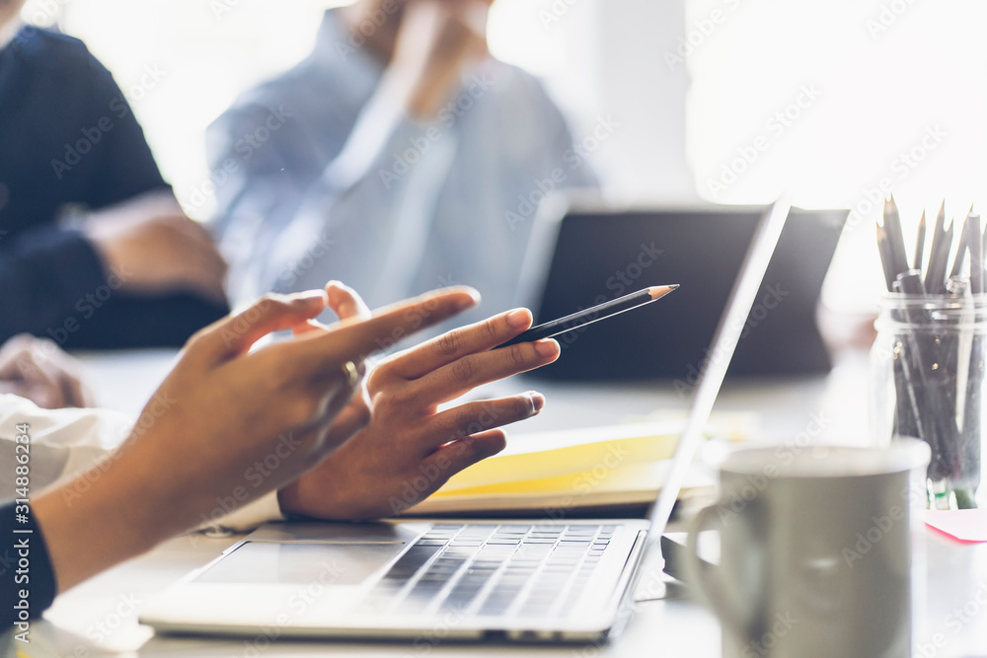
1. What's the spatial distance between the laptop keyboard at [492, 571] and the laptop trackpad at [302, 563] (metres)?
Around 0.090 m.
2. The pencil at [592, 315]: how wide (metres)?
Approximately 0.006 m.
